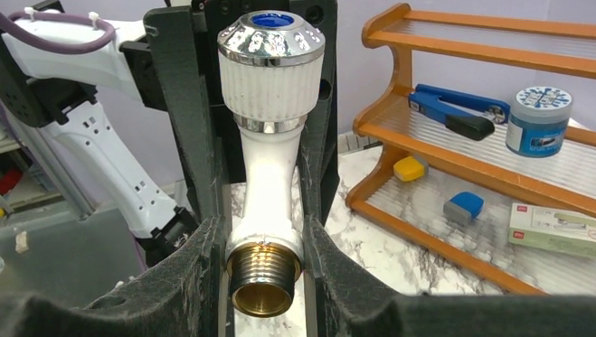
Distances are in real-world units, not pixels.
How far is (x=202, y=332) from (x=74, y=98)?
46.8cm

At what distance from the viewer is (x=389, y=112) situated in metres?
0.66

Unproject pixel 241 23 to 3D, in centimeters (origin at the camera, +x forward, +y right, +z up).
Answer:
(13.4, -1.9, 4.9)

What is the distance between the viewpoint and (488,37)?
509 mm

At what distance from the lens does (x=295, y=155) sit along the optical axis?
0.508 ft

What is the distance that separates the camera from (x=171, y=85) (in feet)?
0.54

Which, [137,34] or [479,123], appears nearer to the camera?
[137,34]

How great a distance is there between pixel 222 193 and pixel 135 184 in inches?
15.64

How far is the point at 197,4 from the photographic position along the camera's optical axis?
17.7 centimetres

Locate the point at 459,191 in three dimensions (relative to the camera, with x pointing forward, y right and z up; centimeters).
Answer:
(69.4, 28.1, -4.0)

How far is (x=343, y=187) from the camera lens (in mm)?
766

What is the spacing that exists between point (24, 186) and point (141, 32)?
8.856ft

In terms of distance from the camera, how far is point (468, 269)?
0.57m

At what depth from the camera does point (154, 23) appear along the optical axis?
0.16 m

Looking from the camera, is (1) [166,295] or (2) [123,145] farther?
(2) [123,145]

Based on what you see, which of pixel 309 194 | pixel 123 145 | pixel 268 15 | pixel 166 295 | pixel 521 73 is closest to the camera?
pixel 166 295

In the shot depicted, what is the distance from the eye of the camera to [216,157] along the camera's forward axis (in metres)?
0.17

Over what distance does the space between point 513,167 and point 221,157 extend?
0.46 meters

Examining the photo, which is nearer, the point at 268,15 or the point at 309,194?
the point at 268,15

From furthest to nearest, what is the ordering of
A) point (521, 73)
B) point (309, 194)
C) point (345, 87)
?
point (521, 73) → point (345, 87) → point (309, 194)

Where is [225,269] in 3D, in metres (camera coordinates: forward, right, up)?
(0.111, -0.021, -0.029)

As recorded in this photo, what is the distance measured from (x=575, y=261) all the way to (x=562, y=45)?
29.6 centimetres

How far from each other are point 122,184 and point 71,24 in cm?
21.2
